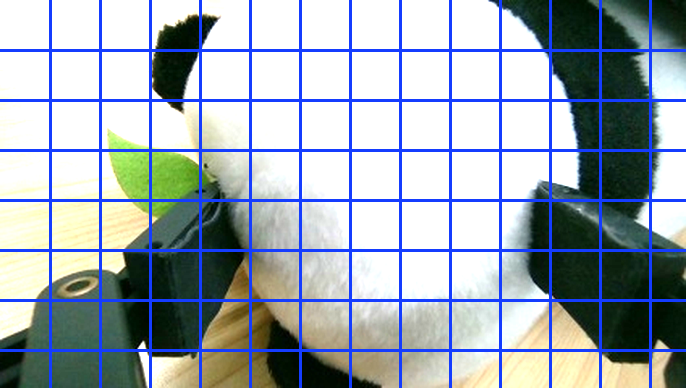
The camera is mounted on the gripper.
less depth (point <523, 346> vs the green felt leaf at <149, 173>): the green felt leaf at <149, 173>
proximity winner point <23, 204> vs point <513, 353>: point <23, 204>
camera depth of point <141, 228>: 138 mm
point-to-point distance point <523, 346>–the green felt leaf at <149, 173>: 178 mm
